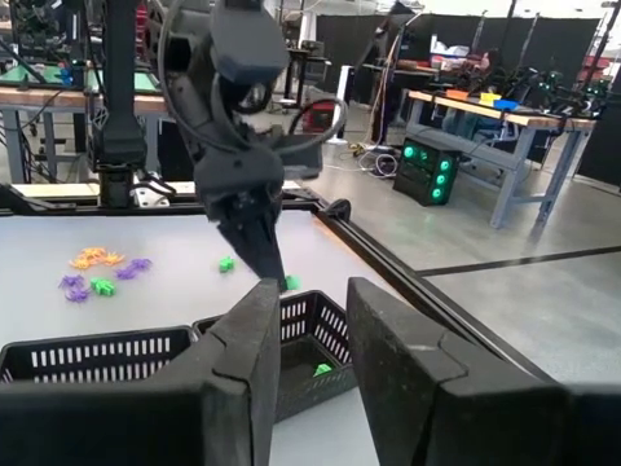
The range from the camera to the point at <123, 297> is 0.49 metres.
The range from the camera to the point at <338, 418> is 0.38 metres.
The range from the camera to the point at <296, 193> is 0.87 metres.
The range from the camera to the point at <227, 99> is 0.33 metres.
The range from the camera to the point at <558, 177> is 3.50 metres.
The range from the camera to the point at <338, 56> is 4.83 metres.
